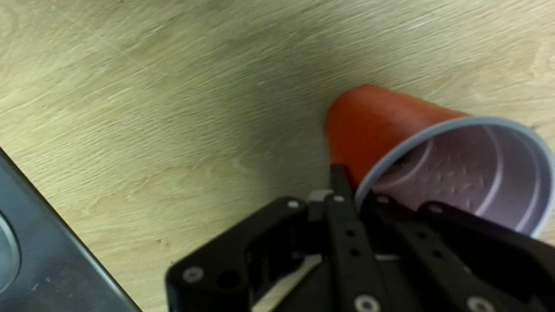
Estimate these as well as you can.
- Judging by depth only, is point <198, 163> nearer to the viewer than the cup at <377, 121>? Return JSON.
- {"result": false}
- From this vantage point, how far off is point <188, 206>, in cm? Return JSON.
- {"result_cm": 30.0}
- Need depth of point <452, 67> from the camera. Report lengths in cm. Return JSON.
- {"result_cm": 23.6}
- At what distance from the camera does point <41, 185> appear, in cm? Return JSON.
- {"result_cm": 29.6}
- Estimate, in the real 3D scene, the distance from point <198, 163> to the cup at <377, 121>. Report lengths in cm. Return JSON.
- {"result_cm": 17.2}
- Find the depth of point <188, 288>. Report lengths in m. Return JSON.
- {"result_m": 0.081}
